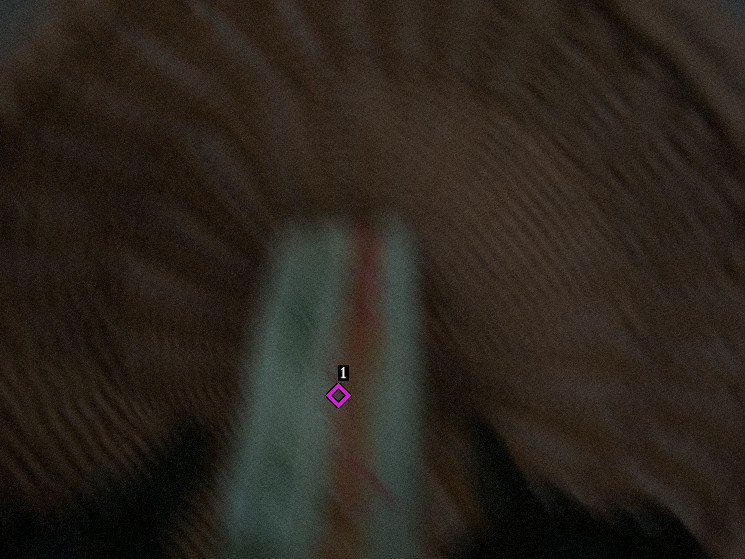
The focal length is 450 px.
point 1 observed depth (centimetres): 12.4
